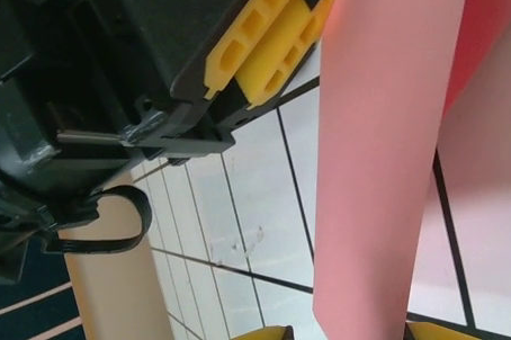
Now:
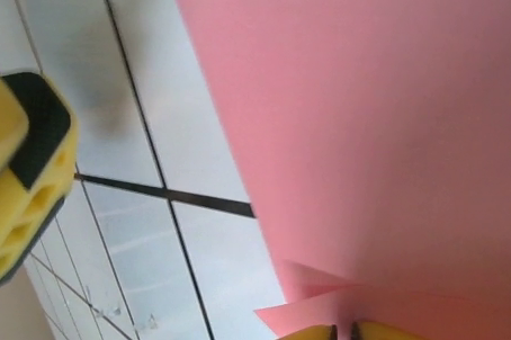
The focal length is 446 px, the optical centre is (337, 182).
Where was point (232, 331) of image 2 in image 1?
[315, 189]
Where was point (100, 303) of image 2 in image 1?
[220, 253]
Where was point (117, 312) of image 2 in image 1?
[233, 248]
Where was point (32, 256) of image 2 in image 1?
[165, 253]
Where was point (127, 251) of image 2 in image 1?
[247, 179]
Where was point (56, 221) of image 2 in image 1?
[193, 194]
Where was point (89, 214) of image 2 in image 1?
[221, 166]
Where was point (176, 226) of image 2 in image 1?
[282, 128]
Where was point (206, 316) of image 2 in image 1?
[299, 192]
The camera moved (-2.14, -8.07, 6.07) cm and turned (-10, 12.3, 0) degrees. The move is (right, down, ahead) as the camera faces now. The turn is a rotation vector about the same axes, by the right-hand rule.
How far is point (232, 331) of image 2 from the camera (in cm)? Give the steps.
Match in image 1: (315, 189)
Lens distortion: small
With the camera's turn undone = (315, 189) rotated by (10, -12.3, 0) degrees = (215, 109)
Disparity in y = 109 − 331 = -222 px
Pixels from centre = 109 − 182 = -73 px
Depth = (focal length × move down − pixels from centre × move ahead) ÷ disparity = (446 × (-8.07) − (-73) × 6.07) ÷ (-222) = (-3599.22 − (-443.11)) ÷ (-222) = -3156.11 ÷ (-222) = 14.2 cm
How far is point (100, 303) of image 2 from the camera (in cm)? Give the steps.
Match in image 1: (220, 253)
Lens distortion: small
With the camera's turn undone = (220, 253) rotated by (10, -12.3, 0) degrees = (112, 177)
Disparity in y = 177 − 303 = -126 px
Pixels from centre = 177 − 182 = -5 px
Depth = (focal length × move down − pixels from centre × move ahead) ÷ disparity = (446 × (-8.07) − (-5) × 6.07) ÷ (-126) = (-3599.22 − (-30.35)) ÷ (-126) = -3568.87 ÷ (-126) = 28.3 cm
